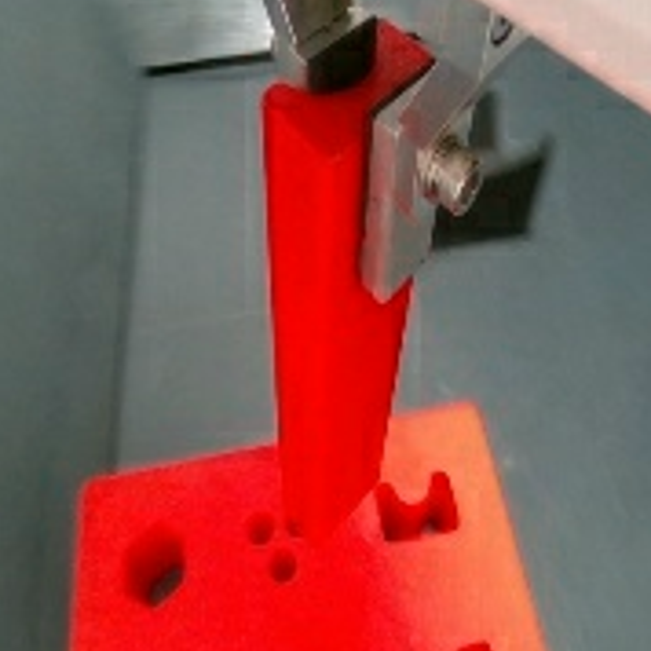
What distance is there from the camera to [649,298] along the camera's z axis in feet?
1.450

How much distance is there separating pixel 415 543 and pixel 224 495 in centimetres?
10.5

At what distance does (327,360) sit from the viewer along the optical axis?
160 millimetres

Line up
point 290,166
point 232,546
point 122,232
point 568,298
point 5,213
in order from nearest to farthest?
point 290,166
point 232,546
point 5,213
point 568,298
point 122,232

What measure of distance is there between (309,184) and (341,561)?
20.8 cm

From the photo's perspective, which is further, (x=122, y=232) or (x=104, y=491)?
(x=122, y=232)

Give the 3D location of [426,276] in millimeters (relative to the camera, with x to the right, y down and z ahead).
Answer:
(80, -29, 457)

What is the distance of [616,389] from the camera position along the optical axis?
403 millimetres

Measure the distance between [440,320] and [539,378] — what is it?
7.8 cm

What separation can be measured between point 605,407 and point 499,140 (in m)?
0.220

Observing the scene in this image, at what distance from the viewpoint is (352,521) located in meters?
0.307

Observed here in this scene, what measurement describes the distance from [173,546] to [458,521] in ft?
0.522

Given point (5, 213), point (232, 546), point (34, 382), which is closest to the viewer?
point (232, 546)

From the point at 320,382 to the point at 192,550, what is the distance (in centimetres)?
17.0

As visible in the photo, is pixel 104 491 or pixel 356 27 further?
pixel 104 491

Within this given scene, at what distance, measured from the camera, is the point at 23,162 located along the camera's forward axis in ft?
1.360

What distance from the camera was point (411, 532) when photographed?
328mm

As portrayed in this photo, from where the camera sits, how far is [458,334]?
428 millimetres

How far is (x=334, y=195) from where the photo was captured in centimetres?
12.3

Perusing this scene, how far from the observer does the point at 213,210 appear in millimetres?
495

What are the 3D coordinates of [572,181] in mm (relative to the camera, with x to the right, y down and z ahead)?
(217, -95, 506)

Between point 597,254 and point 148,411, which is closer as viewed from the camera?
point 148,411

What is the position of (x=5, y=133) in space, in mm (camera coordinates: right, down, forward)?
(-230, -104, 411)
